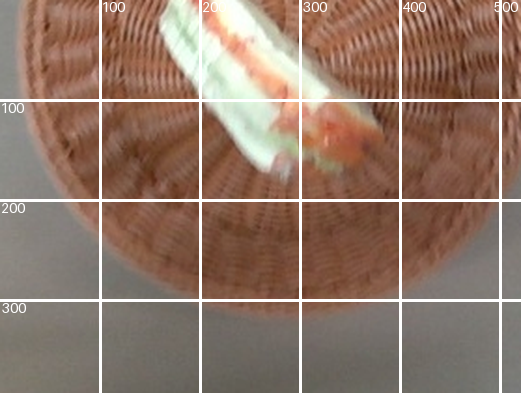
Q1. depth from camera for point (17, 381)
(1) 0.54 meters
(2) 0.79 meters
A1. 1

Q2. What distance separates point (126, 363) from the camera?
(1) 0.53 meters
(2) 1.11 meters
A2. 1

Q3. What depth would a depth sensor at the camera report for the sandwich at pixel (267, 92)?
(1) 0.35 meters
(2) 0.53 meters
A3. 1

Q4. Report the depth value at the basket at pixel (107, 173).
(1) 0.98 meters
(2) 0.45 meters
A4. 2

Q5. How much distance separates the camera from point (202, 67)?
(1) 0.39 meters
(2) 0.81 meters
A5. 1

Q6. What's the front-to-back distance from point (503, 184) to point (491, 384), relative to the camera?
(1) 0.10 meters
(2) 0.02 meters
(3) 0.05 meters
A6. 1

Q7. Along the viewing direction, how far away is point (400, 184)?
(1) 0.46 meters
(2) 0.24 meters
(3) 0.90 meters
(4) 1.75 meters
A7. 1

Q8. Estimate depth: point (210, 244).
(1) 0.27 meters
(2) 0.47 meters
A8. 2

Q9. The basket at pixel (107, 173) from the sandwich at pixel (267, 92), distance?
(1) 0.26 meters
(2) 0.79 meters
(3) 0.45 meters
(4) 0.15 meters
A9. 4

